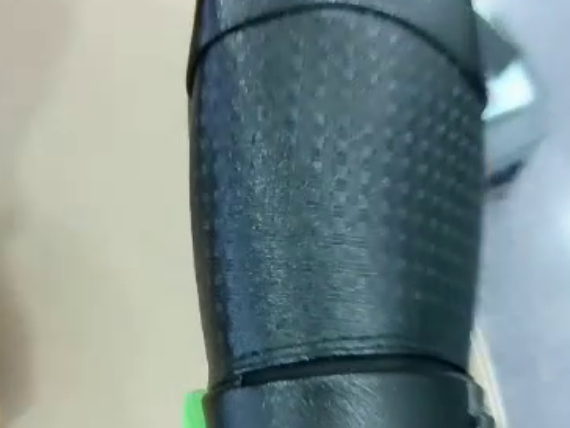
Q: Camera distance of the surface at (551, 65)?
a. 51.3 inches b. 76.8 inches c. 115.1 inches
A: a. 51.3 inches
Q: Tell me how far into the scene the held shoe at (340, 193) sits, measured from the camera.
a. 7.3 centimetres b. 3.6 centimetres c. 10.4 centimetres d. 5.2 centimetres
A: c. 10.4 centimetres
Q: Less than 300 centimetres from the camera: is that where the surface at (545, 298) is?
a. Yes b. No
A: a. Yes
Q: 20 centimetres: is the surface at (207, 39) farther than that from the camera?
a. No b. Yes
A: a. No
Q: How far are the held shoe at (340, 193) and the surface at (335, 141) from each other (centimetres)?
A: 1.0 centimetres
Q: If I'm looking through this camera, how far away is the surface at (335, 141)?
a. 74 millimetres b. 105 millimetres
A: b. 105 millimetres
